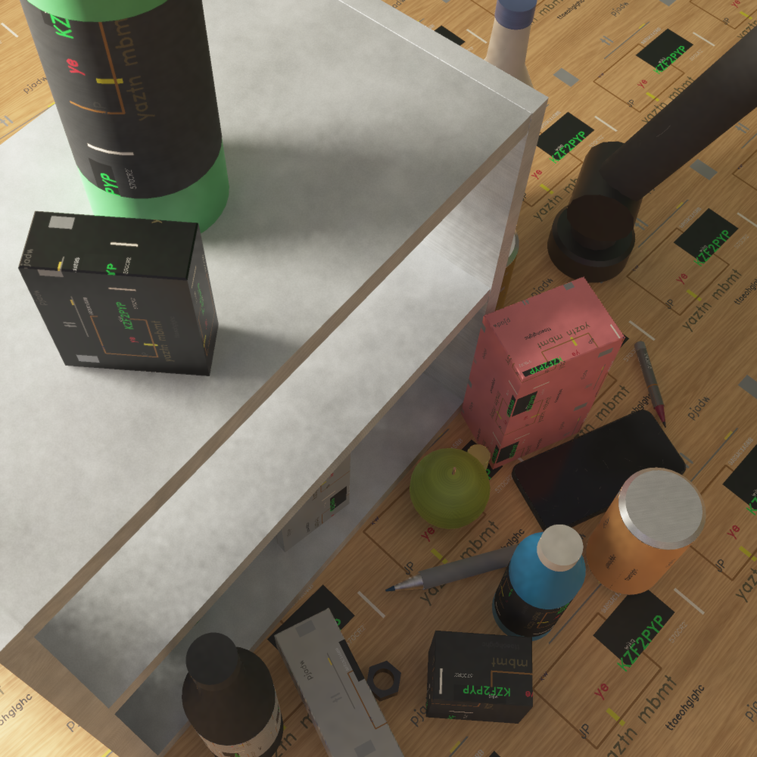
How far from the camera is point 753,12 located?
1.193m

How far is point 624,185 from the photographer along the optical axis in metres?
0.883

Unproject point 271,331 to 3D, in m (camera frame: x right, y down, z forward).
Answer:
(-0.055, -0.024, 0.506)

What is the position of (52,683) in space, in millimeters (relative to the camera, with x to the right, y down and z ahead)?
(-161, 151, 492)

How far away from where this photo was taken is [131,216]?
0.507m

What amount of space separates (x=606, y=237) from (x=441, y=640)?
41.3 centimetres

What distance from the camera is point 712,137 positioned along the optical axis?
0.808m

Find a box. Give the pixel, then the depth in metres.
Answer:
[479,677], 0.732 metres

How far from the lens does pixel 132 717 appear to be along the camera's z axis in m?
0.761

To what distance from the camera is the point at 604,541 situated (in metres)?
0.794

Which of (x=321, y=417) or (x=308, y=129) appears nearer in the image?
(x=308, y=129)

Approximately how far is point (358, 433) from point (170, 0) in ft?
1.127

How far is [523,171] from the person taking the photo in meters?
0.637

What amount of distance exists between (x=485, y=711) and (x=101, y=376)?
42.1 cm

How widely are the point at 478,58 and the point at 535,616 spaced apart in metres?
0.407

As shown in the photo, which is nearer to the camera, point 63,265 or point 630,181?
point 63,265

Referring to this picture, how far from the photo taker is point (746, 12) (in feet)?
3.912

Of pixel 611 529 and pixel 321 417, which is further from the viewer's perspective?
pixel 611 529
